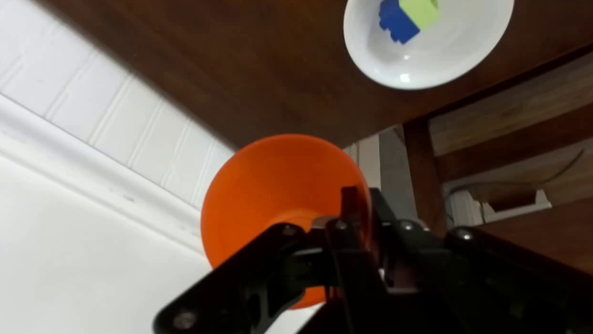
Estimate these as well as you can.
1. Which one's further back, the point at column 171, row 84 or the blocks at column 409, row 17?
That would be the point at column 171, row 84.
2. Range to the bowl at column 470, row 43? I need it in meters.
The bowl at column 470, row 43 sits about 0.316 meters away.
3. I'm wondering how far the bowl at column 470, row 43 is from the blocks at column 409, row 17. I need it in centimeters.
~6.2 centimeters
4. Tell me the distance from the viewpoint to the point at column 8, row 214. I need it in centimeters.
It's about 31.4 centimeters away.
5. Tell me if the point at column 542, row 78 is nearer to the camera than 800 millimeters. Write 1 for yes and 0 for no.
1
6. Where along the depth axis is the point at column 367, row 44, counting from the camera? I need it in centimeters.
33.0 centimeters or so.
